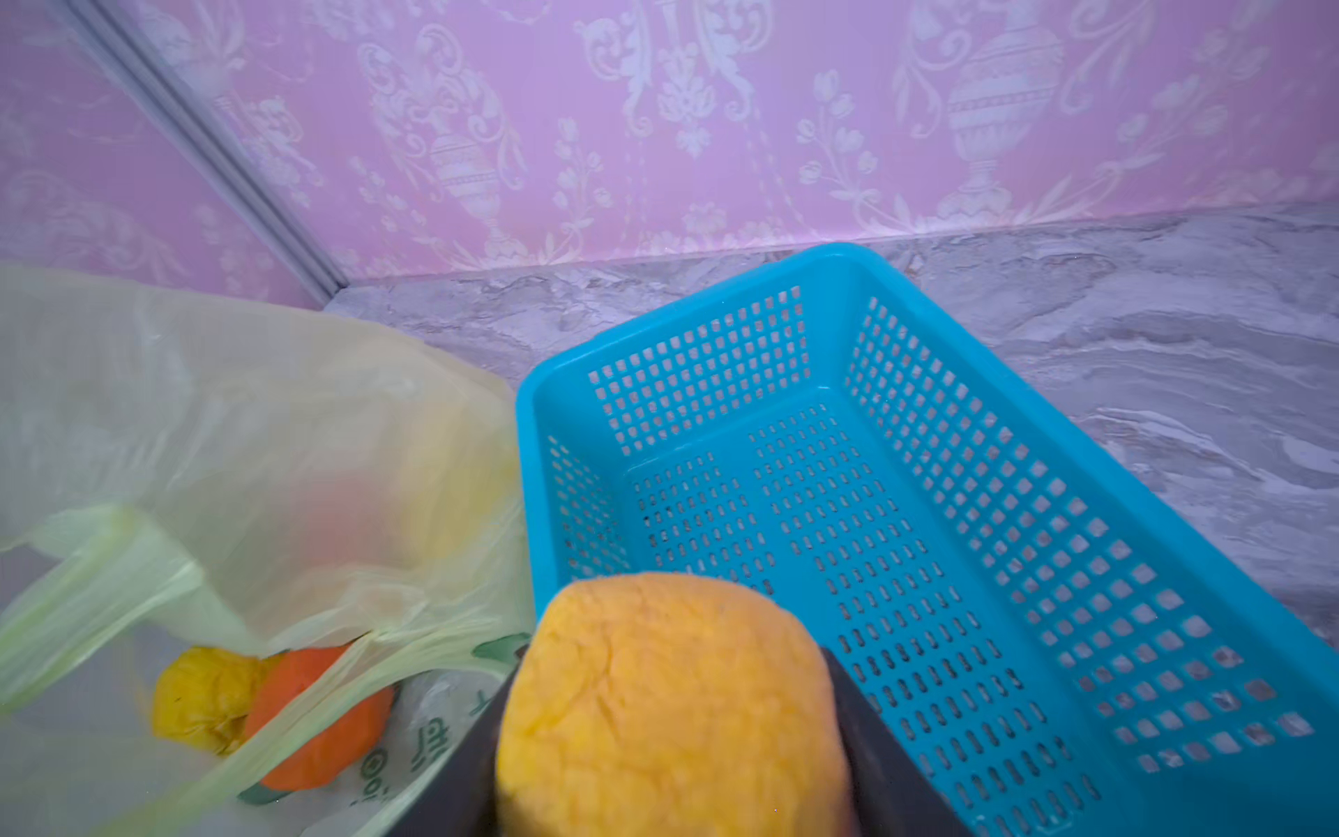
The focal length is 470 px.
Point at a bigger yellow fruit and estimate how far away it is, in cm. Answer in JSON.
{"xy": [671, 730], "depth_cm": 6.3}
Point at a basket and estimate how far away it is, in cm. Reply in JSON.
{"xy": [788, 437], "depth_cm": 37.1}
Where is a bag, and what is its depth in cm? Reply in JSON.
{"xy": [262, 472], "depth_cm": 20.3}
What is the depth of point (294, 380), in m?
0.227
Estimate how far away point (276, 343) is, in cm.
22.9
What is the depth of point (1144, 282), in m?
0.386
